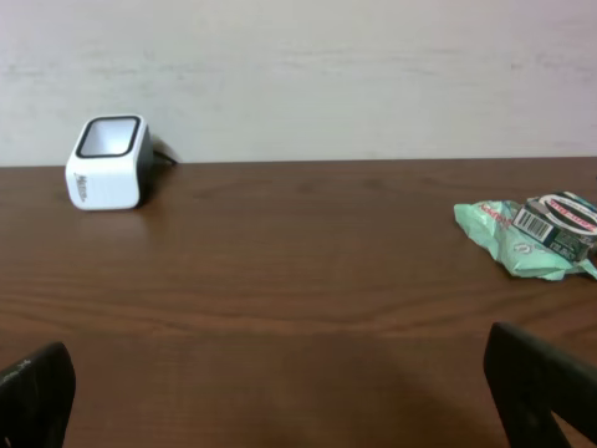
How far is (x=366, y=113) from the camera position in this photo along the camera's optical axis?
1.880 ft

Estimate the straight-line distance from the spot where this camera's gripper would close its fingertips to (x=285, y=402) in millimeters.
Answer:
196

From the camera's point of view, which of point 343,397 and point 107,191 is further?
point 107,191

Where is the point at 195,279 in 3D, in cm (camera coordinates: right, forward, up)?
(-9.9, 38.1, -5.3)

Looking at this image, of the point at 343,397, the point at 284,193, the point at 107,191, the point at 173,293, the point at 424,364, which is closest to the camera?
the point at 343,397

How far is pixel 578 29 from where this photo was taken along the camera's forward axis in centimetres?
52.5

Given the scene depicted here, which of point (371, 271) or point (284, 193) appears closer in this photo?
point (371, 271)

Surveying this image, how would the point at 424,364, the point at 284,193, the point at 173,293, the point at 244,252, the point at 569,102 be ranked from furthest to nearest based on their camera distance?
the point at 569,102
the point at 284,193
the point at 244,252
the point at 173,293
the point at 424,364

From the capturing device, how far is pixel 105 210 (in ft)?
1.608

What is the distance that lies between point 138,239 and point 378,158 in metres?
0.362

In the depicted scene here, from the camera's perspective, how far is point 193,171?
1.945ft

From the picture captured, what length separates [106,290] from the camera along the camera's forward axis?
36.6 centimetres

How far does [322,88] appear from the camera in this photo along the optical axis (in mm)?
553

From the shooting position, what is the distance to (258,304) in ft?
1.158

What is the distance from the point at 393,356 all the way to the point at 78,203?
0.399 meters

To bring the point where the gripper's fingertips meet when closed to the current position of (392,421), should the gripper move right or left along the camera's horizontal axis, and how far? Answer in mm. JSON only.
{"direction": "right", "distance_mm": 67}

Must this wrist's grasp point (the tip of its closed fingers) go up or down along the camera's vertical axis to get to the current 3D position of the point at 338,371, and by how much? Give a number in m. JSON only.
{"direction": "down", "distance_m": 0.072}

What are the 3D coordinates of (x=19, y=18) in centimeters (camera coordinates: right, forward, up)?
(-36.7, 49.9, 27.1)

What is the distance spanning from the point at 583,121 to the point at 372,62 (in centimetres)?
31.2

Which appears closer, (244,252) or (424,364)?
(424,364)

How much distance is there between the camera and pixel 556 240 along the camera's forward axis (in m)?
0.370

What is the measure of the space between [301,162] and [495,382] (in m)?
0.542

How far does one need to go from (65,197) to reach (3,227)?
0.282 ft

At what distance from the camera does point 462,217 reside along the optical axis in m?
0.441

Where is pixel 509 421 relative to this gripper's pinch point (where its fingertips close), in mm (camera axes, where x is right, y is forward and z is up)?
(51, -7, -7)

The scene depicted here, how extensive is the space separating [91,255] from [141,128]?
0.182 metres

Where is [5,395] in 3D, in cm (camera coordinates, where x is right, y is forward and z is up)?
(-5.2, 6.7, -3.0)
